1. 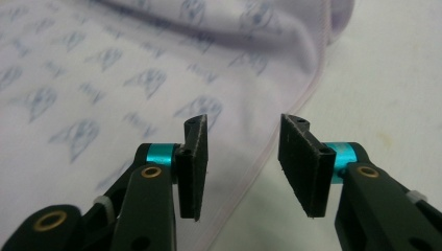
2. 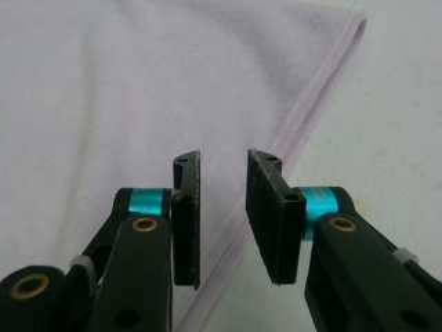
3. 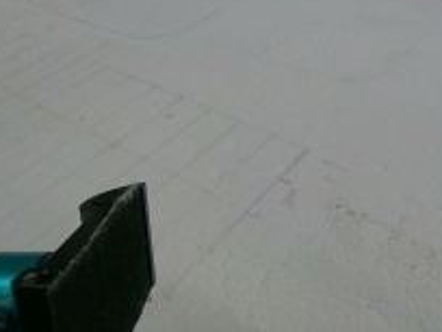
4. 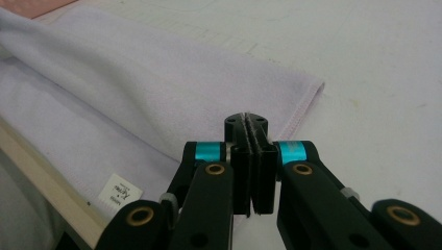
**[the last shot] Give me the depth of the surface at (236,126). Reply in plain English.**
Approximately 9.7 cm.

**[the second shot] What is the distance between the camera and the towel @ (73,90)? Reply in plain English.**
I'd say 19.9 cm.

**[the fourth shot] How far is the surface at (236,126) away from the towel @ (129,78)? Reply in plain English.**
That's roughly 13.1 cm.

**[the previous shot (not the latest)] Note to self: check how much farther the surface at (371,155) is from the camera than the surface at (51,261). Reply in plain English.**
Looks like 13.9 cm.

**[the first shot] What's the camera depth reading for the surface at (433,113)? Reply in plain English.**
I'd say 14.1 cm.

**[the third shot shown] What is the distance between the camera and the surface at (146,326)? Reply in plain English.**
Somewhere near 15.5 cm.

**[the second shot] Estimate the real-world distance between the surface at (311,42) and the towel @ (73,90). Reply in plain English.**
Around 16.6 cm.

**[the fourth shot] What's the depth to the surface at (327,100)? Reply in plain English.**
Somewhere near 20.5 cm.

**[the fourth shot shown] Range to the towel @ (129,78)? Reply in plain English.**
19.0 cm.

